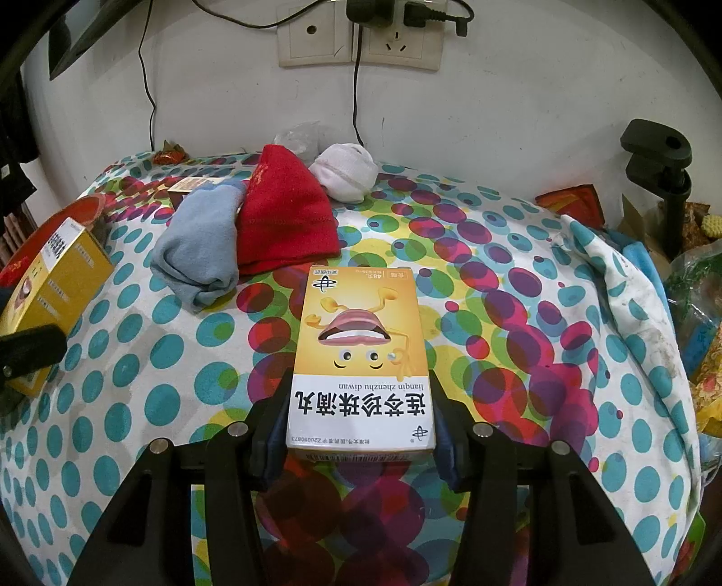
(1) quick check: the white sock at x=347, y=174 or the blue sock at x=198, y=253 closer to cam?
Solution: blue sock
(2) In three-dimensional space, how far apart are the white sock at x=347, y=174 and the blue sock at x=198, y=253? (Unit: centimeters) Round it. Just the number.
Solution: 12
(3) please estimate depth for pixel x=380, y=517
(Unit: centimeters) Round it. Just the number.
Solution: 9
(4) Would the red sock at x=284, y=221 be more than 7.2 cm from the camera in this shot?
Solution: yes
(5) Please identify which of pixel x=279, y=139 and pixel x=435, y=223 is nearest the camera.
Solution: pixel x=435, y=223
